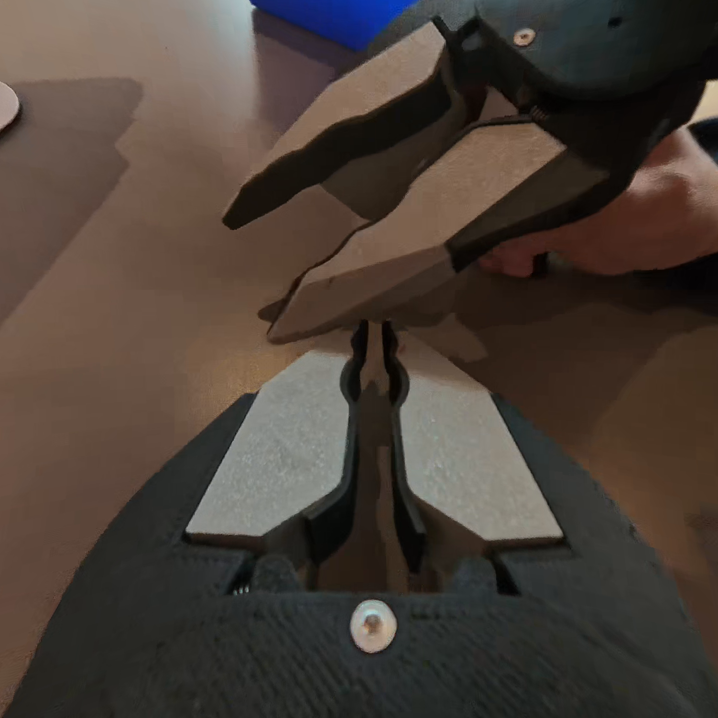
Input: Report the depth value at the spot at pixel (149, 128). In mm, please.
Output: 238
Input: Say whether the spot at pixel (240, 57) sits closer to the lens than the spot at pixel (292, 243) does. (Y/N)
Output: N.
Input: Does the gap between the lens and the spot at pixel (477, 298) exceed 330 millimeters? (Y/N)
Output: N.
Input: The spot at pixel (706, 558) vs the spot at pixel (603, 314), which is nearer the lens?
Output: spot at pixel (706, 558)
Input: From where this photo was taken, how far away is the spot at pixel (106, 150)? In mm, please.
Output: 227
